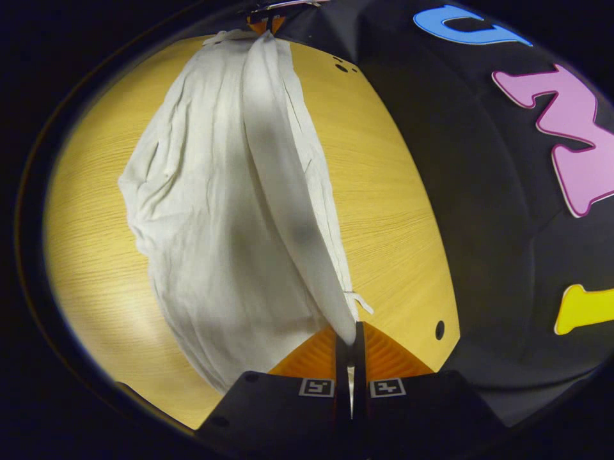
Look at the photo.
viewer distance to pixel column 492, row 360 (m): 0.285
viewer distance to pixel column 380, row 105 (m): 0.479
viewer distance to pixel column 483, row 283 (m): 0.350
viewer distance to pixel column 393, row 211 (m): 0.350
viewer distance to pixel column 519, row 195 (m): 0.234
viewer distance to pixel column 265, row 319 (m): 0.155
